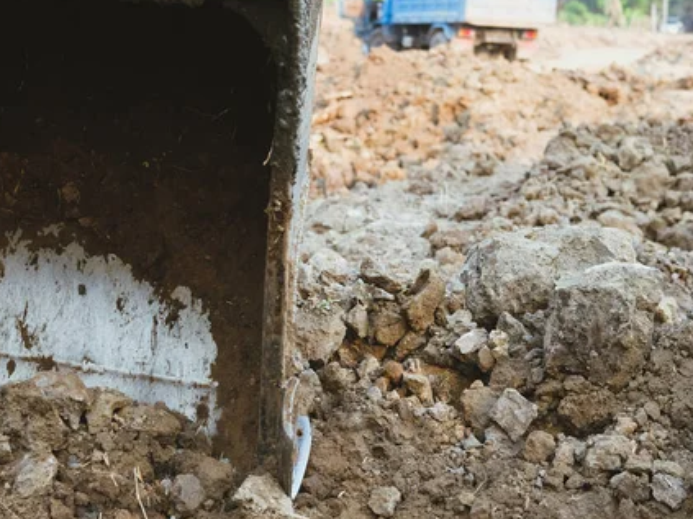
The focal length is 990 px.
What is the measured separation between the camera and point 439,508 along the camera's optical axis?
2438 millimetres

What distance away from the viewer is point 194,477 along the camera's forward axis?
7.59 ft

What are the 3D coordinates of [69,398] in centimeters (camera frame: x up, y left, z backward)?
(-34, 67, -235)

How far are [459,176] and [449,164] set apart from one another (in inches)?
14.5

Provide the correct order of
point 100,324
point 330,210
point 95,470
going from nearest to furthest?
point 95,470 → point 100,324 → point 330,210

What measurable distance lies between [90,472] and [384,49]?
9561 millimetres

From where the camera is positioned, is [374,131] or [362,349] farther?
[374,131]

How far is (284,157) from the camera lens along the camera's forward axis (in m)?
2.21

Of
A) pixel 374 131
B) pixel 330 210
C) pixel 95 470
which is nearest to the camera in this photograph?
pixel 95 470

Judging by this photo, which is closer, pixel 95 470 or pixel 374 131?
pixel 95 470

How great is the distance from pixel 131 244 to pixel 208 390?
47 centimetres

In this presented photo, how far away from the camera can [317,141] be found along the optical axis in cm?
803

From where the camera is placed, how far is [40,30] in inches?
103

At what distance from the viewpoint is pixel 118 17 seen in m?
2.58

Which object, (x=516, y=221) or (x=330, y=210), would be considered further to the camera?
(x=330, y=210)

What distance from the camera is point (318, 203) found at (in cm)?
652

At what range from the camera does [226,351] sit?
260 cm

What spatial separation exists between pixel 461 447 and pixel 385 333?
50 cm

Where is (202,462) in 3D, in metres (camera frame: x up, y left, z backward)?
(-0.49, 0.35, -2.37)

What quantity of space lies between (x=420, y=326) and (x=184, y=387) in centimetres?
81

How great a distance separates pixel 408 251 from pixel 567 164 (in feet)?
5.06

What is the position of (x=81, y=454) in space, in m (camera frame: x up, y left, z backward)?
(-0.46, 0.63, -2.31)

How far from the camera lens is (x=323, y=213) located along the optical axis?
606 centimetres
